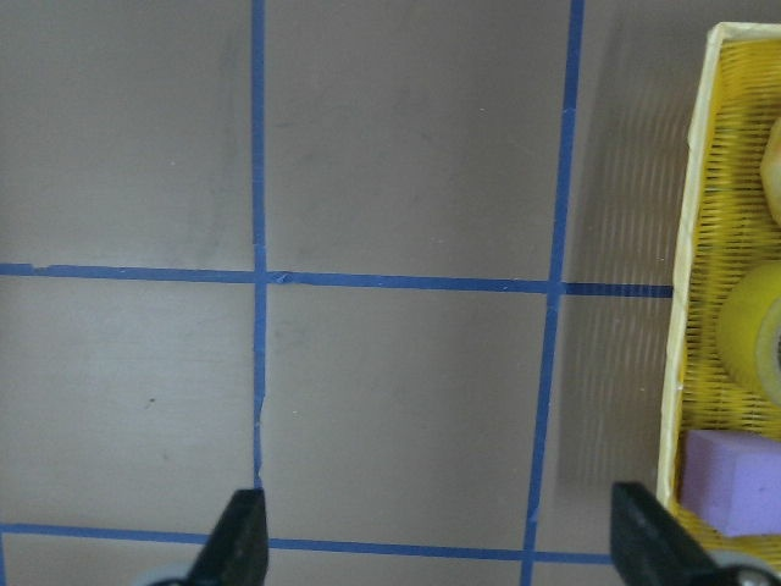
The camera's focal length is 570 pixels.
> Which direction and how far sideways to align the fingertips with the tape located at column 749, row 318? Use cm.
With respect to the gripper tips, the lateral displacement of the tape located at column 749, row 318 is 24.6 cm right.
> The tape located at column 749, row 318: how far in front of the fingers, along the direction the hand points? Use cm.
The remaining forward travel before the fingers are even with the tape located at column 749, row 318 is 25.4 cm.
